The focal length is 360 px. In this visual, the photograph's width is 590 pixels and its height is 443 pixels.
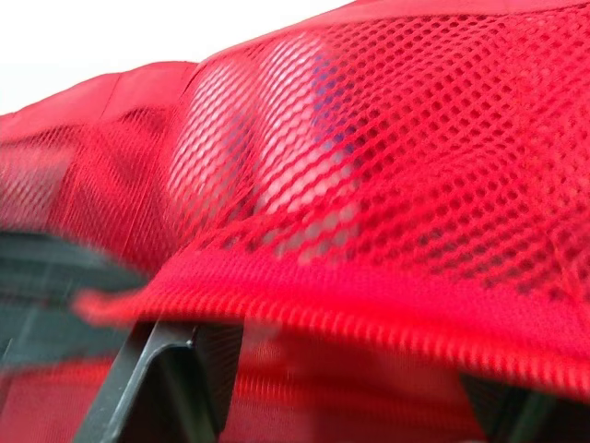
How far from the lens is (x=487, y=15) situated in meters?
0.088

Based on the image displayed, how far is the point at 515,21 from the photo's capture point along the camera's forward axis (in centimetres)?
8.5

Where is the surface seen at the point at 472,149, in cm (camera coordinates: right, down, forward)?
(3.5, -1.5, 7.2)

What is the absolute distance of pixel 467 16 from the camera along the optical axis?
8.9cm

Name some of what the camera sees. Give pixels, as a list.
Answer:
- mesh [323, 174]

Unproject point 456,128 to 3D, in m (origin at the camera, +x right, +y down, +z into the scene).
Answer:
(0.034, -0.020, 0.075)

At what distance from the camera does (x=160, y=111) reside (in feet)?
0.391

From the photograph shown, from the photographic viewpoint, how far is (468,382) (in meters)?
0.066

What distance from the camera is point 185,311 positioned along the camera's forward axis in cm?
6.0

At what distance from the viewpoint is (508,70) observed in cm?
8.0

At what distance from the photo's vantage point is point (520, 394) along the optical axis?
0.198 feet
